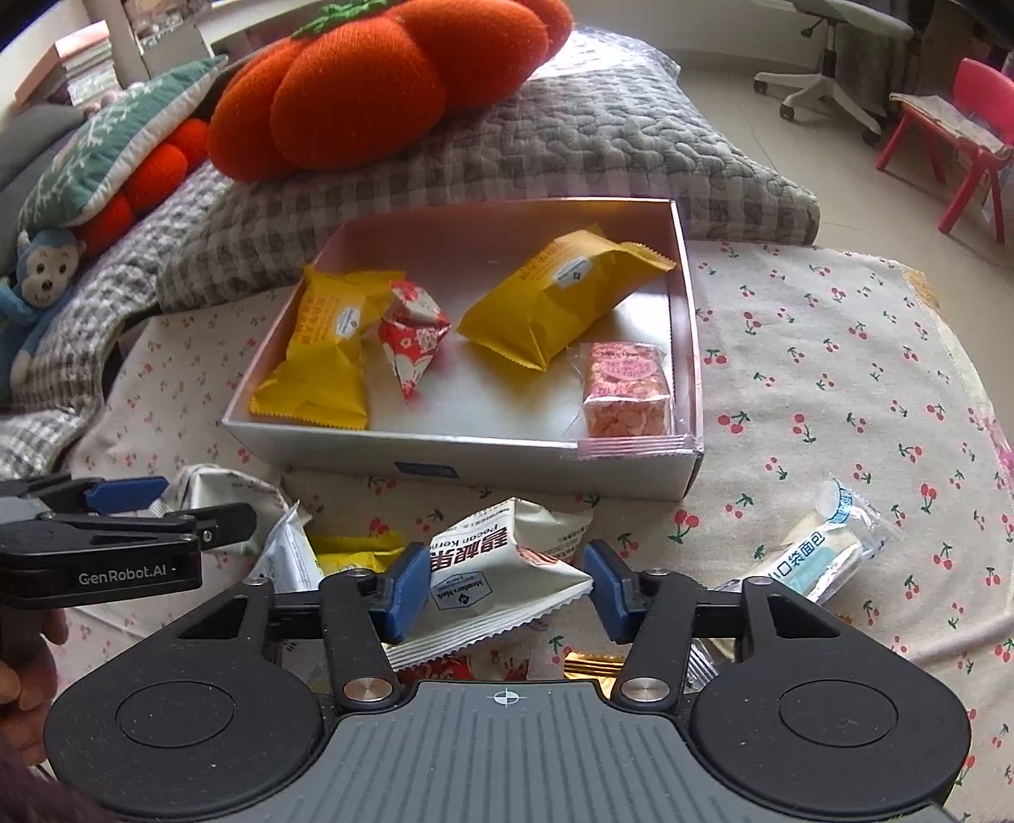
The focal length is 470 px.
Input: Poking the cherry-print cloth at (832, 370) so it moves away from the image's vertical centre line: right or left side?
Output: left
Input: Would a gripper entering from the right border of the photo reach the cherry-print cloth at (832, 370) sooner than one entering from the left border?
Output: yes
